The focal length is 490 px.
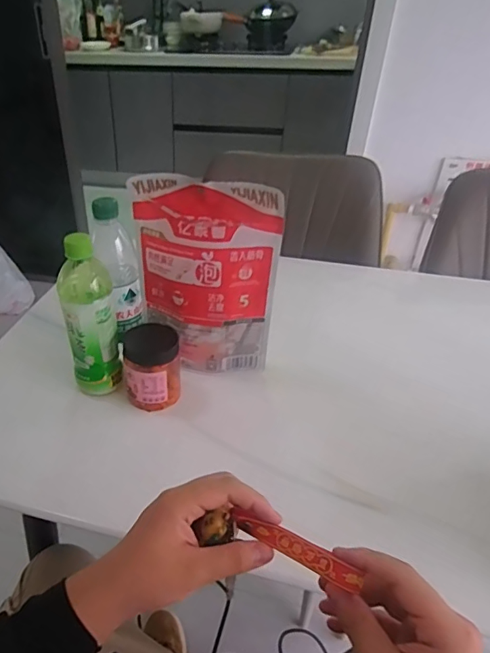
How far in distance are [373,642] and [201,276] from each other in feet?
1.400

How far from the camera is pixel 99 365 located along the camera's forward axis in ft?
2.023

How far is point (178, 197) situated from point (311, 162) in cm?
57.9

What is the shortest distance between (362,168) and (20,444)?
84.9 cm

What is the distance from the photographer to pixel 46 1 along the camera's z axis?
6.087ft

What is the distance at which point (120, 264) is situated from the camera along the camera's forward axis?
63.8cm

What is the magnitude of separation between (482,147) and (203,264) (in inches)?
69.99

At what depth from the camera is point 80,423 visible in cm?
62.6

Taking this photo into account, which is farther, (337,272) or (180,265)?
(337,272)

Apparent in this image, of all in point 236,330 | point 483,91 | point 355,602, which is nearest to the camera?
point 355,602

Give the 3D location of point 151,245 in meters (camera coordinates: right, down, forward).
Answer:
(-0.120, -0.099, 0.618)

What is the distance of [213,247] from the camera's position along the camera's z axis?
0.590m

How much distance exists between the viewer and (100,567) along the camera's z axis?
0.322 m

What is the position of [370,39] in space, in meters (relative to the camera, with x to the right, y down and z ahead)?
(0.383, -0.904, 1.764)

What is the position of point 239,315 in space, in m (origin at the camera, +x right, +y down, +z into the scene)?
(-0.011, -0.012, 0.648)

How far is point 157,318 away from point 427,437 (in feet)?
1.255

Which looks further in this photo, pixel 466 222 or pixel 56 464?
pixel 466 222

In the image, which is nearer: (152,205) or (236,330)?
(152,205)

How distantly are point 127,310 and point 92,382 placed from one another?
4.28 inches

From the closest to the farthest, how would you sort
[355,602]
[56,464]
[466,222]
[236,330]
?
[355,602] < [56,464] < [236,330] < [466,222]

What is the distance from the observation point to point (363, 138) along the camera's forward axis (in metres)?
1.930

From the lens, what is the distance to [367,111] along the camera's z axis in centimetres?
189.2

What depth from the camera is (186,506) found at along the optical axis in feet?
1.101
